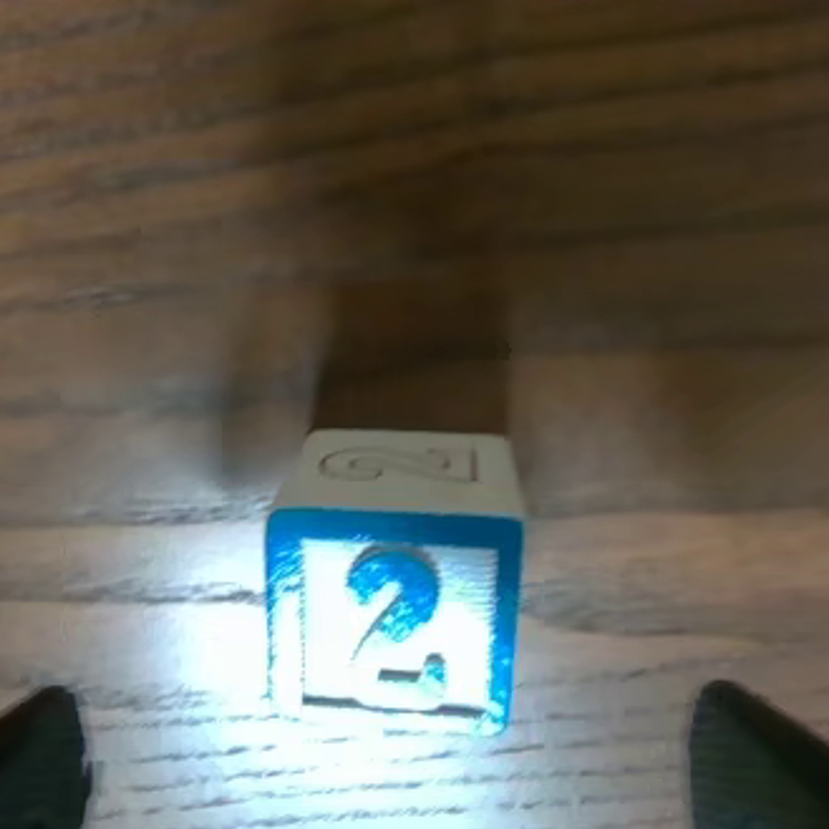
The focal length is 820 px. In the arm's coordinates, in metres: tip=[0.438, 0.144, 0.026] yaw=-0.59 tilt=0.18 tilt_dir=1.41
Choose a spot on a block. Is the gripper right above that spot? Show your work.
Block: at (396, 512)
Going straight down, the gripper lands at: (377, 720)
Offset right in the picture: about 0.002 m
Offset up in the picture: about 0.028 m
Picture right, in the arm's axes = (cos(yaw), sin(yaw)) = (cos(-0.59), sin(-0.59)) = (0.831, -0.556)
Picture up, in the arm's axes = (-sin(yaw), cos(yaw)) = (0.556, 0.831)
Move = offset right * picture right + offset up * picture up = 0.002 * (0.831, -0.556) + 0.028 * (0.556, 0.831) = (0.017, 0.022) m
Goal = tip + move = (0.438, 0.144) + (0.017, 0.022) = (0.455, 0.166) m
Distance to move = sqrt(0.017^2 + 0.022^2) = 0.028 m
Lined up (within 0.02 m)? 0.028 >= 0.02, so no
